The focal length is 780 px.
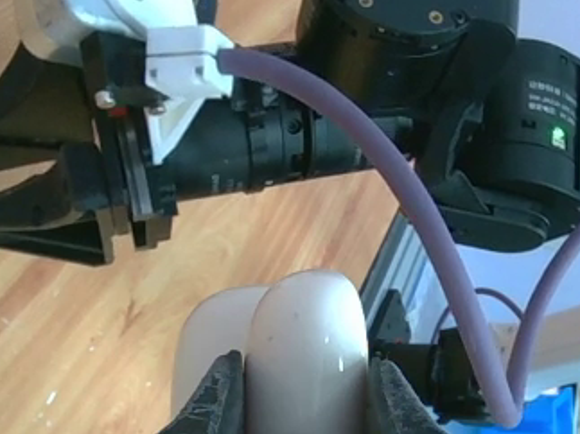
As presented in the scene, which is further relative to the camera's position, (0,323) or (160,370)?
(160,370)

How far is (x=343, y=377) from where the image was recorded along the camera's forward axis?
136 mm

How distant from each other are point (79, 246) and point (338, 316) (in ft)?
0.69

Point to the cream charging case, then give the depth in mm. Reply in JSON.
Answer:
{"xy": [307, 422], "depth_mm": 133}

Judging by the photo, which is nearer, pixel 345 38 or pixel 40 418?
pixel 345 38

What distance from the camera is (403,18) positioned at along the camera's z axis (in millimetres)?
239

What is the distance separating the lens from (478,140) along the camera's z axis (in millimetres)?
311

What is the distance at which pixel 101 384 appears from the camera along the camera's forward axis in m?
0.43

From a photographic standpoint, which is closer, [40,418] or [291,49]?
[291,49]

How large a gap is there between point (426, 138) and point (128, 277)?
0.23 meters

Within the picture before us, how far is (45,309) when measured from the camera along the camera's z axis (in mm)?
402

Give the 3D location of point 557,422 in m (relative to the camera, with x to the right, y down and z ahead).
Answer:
(0.392, 0.300, 1.102)

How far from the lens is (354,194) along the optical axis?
76.8 cm

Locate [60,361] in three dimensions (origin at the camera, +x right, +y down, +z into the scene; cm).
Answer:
(-12.1, 7.6, 40.8)

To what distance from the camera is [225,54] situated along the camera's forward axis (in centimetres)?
21.1

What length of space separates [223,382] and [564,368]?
50.0 cm

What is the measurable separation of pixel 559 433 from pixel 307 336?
43.33 inches

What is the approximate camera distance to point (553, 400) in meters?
1.06
